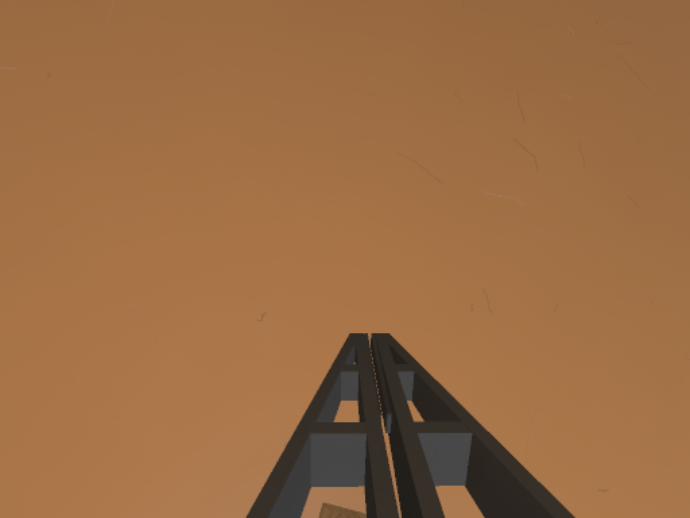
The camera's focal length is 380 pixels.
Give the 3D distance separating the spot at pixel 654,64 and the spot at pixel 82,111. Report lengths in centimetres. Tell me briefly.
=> Roughly 28.4 cm in a straight line.
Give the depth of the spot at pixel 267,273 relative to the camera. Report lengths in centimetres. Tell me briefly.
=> Roughly 13.0 cm from the viewpoint.
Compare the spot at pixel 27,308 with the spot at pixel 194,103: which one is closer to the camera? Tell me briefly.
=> The spot at pixel 27,308, by the look of it.
